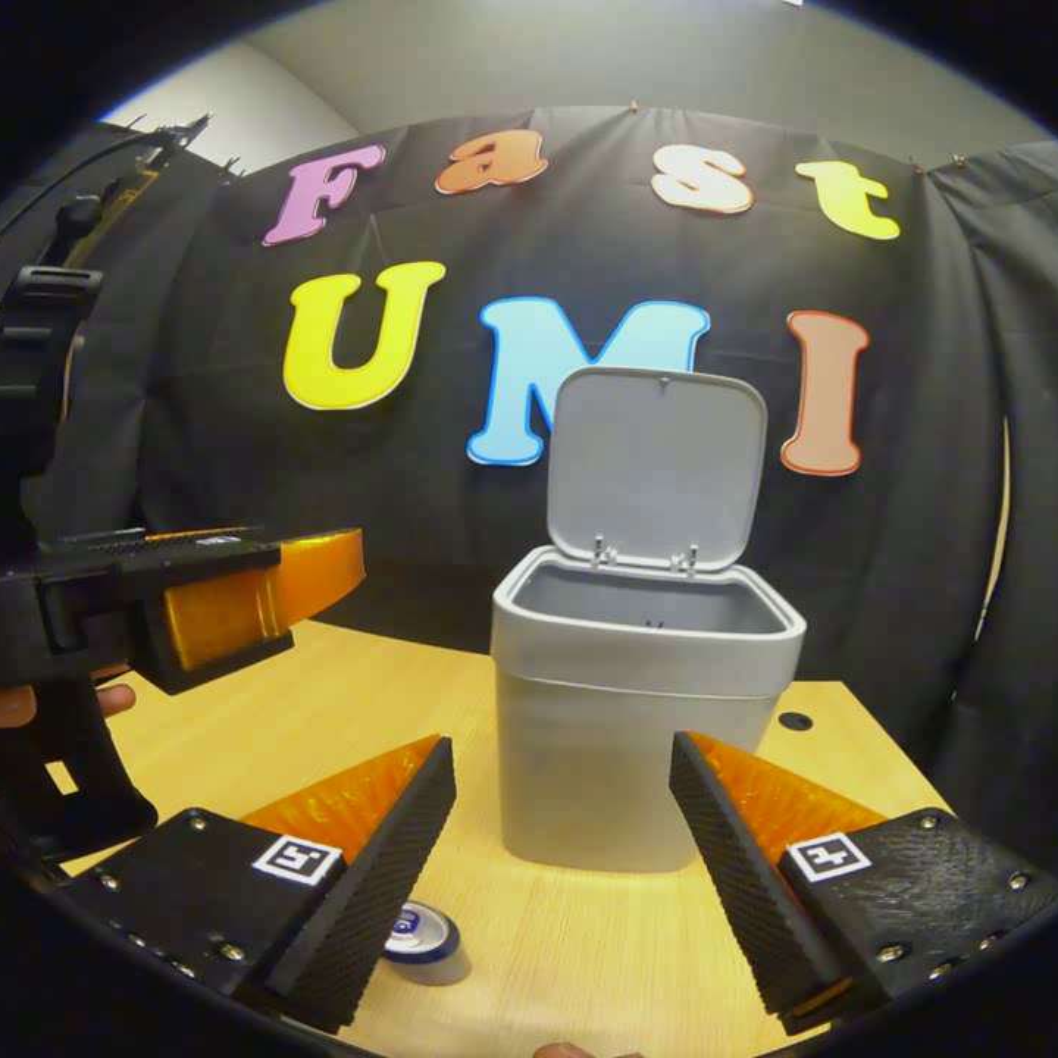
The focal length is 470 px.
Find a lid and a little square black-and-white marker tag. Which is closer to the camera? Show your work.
Lid: pixel (659, 431), depth ~ 39.9 cm
Little square black-and-white marker tag: pixel (829, 857), depth ~ 5.9 cm
Comparison: 5.9 < 39.9
Answer: little square black-and-white marker tag
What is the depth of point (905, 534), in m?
0.647
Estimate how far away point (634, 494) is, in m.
0.425
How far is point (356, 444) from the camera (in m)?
0.706
